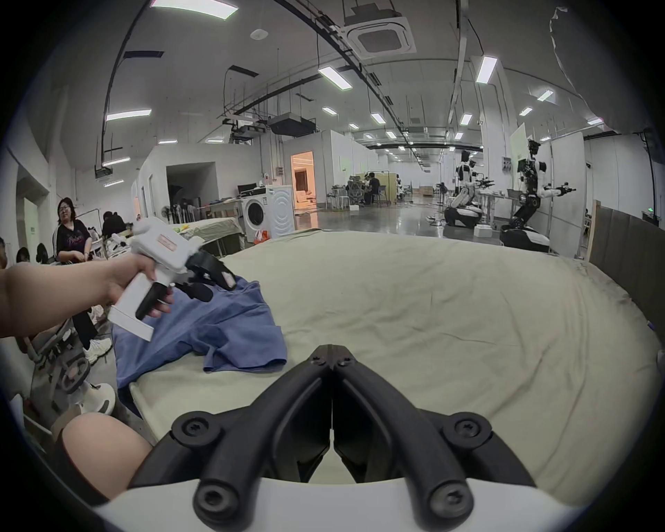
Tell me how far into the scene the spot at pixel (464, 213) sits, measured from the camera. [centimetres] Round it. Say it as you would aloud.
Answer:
Three hundred twenty-one centimetres
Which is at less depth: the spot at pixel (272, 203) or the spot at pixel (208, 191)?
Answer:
The spot at pixel (272, 203)
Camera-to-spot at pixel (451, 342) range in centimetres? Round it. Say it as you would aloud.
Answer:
Twenty-eight centimetres
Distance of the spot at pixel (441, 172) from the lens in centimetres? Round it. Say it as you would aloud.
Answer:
Six hundred forty-six centimetres
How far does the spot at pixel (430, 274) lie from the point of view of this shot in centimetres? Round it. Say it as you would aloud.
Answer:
Fifty-four centimetres
